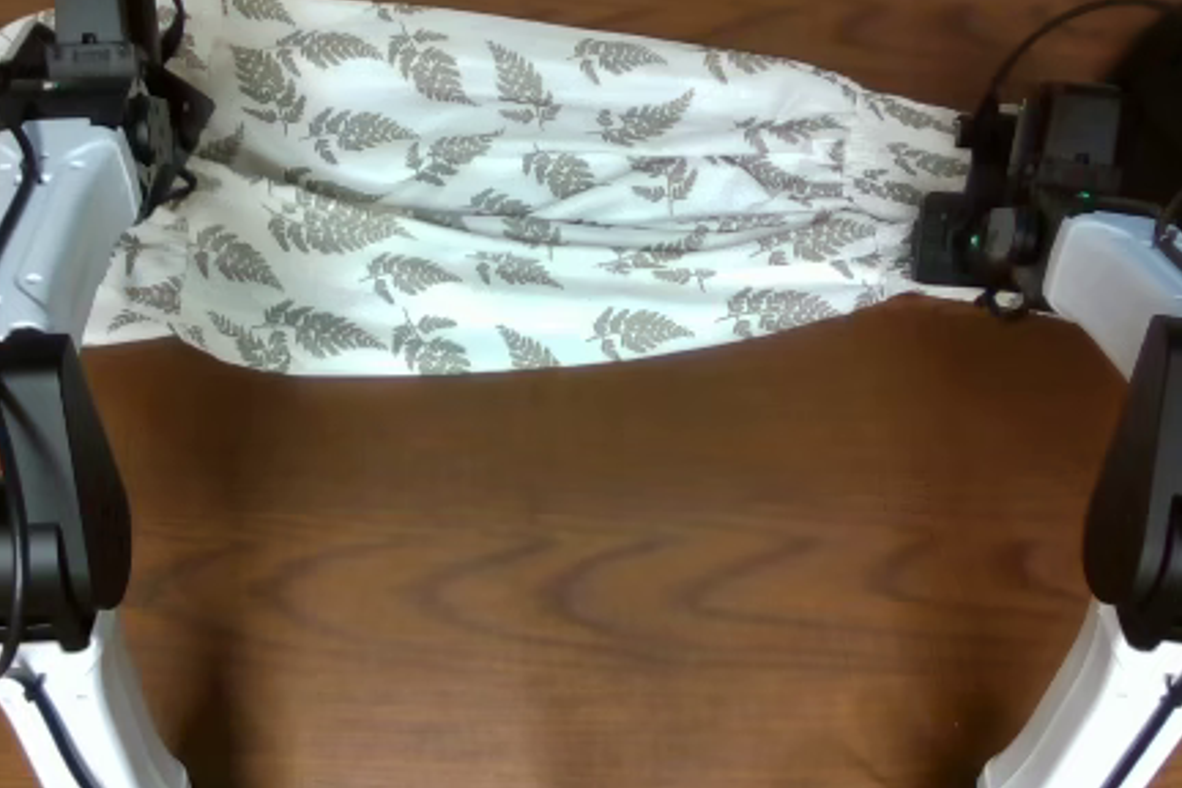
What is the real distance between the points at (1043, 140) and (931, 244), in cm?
12.6
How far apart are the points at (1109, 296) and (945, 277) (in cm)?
25.8
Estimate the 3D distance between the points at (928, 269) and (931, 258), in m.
0.008
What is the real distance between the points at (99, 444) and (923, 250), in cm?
60.8
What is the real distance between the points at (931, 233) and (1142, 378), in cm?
37.3
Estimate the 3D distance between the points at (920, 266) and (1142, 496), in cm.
39.8
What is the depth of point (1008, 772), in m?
0.674
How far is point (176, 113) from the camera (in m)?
0.837
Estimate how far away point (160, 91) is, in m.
0.833
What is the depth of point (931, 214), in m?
0.891
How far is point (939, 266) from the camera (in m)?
0.895
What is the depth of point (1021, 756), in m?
0.663
